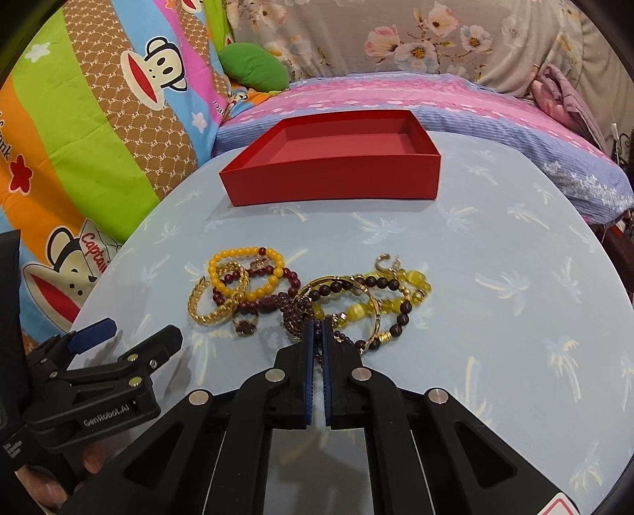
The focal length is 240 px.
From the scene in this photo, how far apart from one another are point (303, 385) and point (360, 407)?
2.0 centimetres

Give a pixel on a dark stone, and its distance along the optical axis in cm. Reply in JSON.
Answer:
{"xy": [244, 327], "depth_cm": 16.2}

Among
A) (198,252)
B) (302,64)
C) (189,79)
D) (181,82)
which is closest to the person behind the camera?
(198,252)

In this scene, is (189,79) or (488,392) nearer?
(488,392)

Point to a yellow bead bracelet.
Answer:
(238, 269)

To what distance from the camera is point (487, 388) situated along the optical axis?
105mm

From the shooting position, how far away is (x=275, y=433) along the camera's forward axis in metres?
0.115

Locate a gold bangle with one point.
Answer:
(212, 317)

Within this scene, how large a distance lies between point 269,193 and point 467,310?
0.228m

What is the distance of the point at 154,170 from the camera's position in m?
0.360

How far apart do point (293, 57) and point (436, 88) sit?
718 millimetres

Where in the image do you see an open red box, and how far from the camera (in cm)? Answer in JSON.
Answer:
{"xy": [337, 174], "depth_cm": 23.2}

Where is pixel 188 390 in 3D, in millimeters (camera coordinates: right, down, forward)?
(-90, 86, 138)

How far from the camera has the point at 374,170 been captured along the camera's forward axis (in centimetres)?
22.0

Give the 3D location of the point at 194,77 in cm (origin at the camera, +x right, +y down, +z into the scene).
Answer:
(-32.5, -49.8, 43.9)

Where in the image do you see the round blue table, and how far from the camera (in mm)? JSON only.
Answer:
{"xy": [495, 297], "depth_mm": 144}

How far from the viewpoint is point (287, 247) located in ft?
0.717

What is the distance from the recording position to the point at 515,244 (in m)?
0.170

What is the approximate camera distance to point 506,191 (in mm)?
226

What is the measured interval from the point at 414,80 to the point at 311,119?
2.548 feet

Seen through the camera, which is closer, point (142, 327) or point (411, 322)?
point (411, 322)

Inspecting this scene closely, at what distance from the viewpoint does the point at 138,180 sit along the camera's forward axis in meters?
0.331
